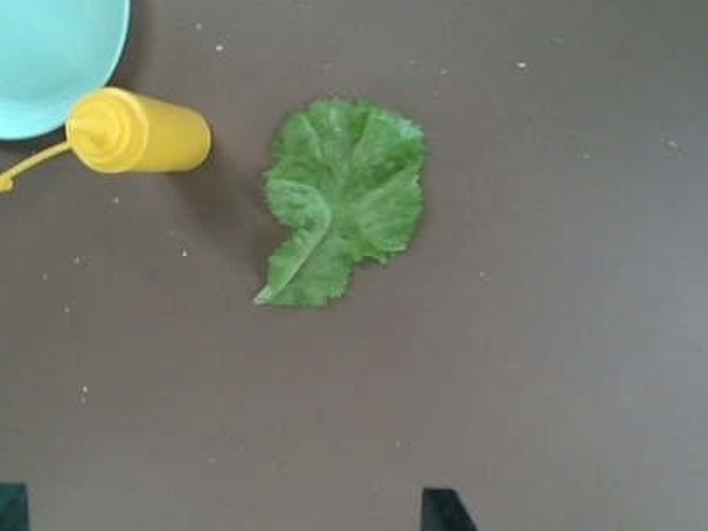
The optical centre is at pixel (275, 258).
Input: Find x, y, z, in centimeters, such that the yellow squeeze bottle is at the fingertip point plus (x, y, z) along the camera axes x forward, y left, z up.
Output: (20.1, 7.4, 13.0)
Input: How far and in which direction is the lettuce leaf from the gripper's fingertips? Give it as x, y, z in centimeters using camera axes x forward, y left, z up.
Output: (32.4, -6.0, 11.2)
